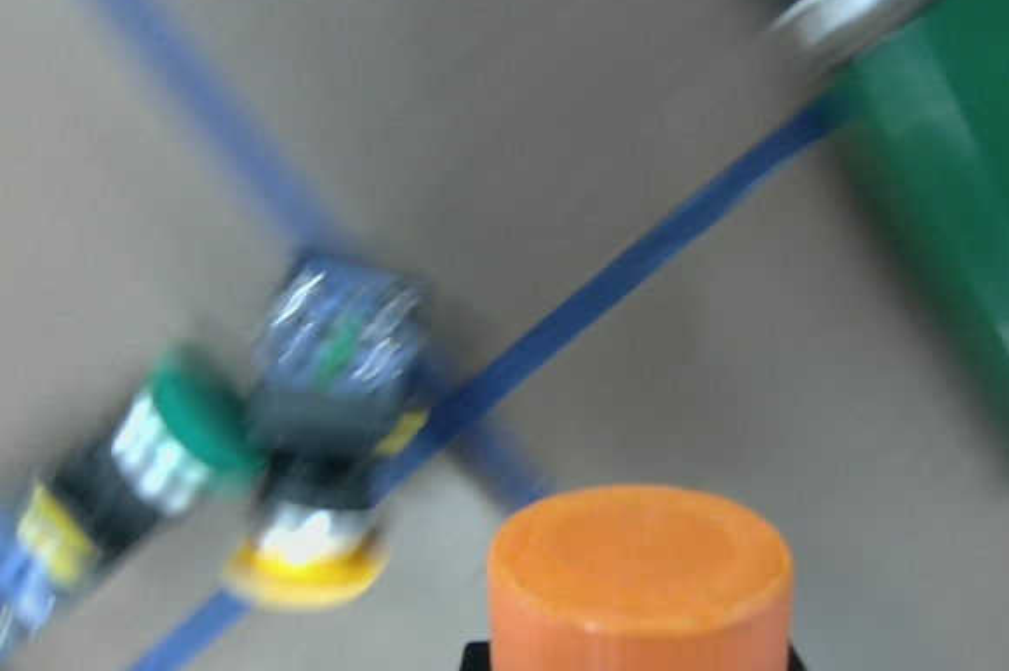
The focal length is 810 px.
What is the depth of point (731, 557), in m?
0.115
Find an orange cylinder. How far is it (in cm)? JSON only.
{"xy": [644, 597], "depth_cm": 10.6}
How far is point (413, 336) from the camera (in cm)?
20.7
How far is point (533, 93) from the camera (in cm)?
20.4
